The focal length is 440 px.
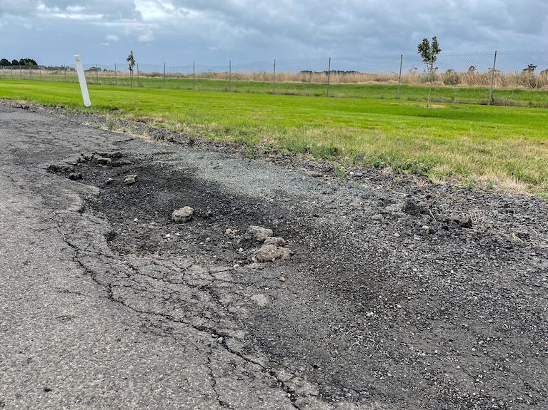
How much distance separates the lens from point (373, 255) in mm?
3466

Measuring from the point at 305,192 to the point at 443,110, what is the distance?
15272mm

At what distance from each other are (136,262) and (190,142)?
532cm

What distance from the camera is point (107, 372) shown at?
2105 millimetres

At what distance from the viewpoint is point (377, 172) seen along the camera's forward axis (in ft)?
20.1

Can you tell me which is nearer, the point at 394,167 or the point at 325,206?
the point at 325,206

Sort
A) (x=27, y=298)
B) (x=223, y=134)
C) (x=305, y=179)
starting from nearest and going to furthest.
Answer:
1. (x=27, y=298)
2. (x=305, y=179)
3. (x=223, y=134)

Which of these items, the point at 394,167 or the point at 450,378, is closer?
the point at 450,378

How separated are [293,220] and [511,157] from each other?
4837 millimetres

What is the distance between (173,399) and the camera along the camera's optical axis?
196 cm

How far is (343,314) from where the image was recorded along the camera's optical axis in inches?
106

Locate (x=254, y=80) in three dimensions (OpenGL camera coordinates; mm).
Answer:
(-1785, 11461, -40696)

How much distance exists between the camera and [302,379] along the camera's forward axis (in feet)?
6.99

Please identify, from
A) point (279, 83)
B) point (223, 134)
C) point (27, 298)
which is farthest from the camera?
point (279, 83)

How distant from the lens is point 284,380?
6.95 feet

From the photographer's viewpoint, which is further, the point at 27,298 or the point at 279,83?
the point at 279,83

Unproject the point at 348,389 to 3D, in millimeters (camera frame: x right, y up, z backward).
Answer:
(348, -868, -2078)

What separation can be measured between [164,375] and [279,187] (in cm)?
342

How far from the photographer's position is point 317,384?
2101 mm

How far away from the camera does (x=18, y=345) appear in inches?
89.7

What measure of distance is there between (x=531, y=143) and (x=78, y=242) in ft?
29.6

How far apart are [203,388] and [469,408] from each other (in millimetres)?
1194

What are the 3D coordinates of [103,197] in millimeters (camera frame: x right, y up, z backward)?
(-1958, 90, -5033)
